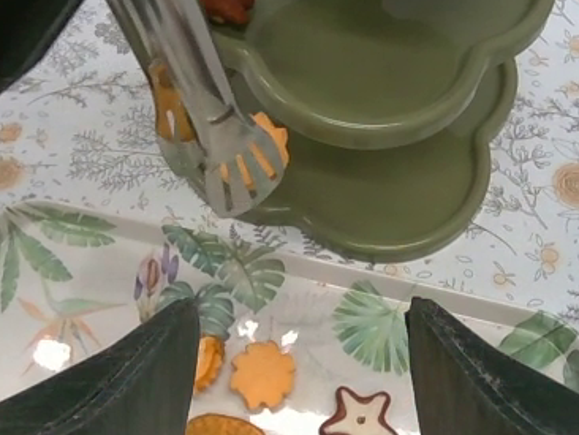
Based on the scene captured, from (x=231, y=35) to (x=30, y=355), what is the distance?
0.849 ft

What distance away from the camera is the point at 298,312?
0.434m

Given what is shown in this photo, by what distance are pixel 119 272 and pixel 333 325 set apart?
6.31 inches

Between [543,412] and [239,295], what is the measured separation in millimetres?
372

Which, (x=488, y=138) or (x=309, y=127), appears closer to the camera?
(x=309, y=127)

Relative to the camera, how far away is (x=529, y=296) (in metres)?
0.435

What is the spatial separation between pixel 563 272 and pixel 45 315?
0.374 meters

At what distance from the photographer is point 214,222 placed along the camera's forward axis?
47.6 cm

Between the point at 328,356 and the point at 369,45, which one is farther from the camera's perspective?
the point at 328,356

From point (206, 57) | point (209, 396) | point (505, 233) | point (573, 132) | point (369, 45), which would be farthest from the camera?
point (573, 132)

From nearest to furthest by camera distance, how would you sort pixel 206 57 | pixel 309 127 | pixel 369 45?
pixel 206 57 < pixel 309 127 < pixel 369 45

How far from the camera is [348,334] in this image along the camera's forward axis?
425mm

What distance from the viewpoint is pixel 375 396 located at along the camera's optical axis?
0.398 metres

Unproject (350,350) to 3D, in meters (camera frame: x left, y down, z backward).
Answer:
(-0.041, 0.090, -0.420)

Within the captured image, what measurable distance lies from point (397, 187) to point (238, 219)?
124 millimetres

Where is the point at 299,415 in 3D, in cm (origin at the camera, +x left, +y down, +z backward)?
(-0.7, 12.9, -40.1)

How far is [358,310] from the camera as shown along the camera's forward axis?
1.419 feet

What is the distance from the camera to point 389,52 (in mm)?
361

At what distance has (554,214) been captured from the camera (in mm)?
462

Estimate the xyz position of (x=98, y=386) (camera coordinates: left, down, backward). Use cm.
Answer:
(2.8, 2.5, -9.1)

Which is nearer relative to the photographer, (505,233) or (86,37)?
(505,233)

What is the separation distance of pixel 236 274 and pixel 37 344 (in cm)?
14.7

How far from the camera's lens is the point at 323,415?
40.1 centimetres
